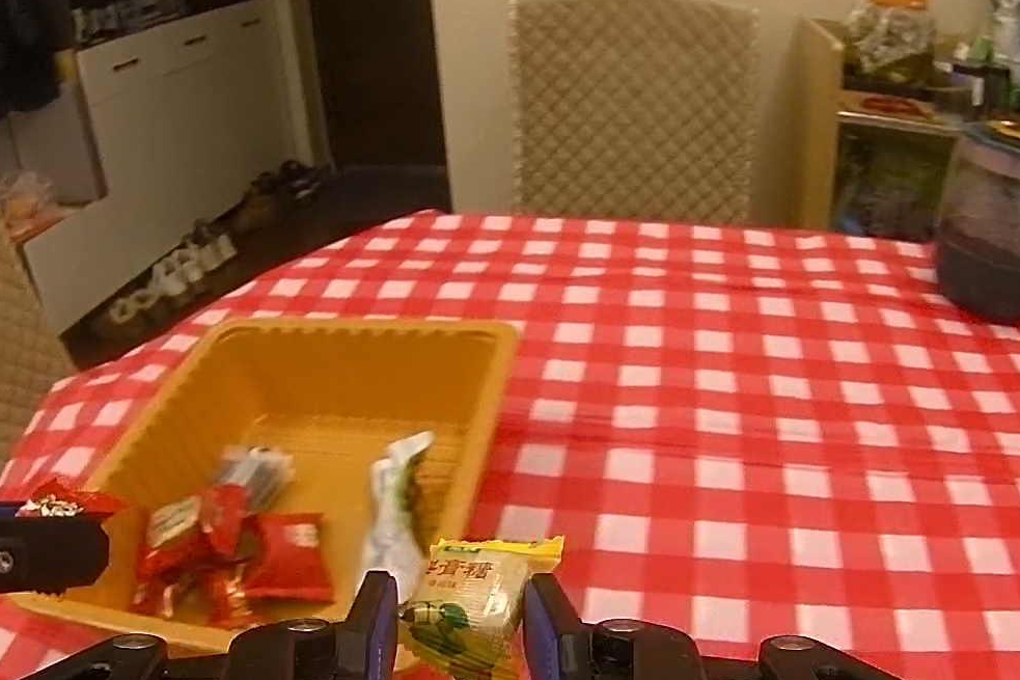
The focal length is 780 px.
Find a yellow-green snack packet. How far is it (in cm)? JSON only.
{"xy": [459, 622], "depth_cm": 14.0}
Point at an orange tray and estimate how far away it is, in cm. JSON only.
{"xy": [326, 392], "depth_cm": 53.8}
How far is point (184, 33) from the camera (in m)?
2.51
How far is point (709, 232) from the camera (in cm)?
76.4
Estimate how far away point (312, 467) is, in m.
0.50
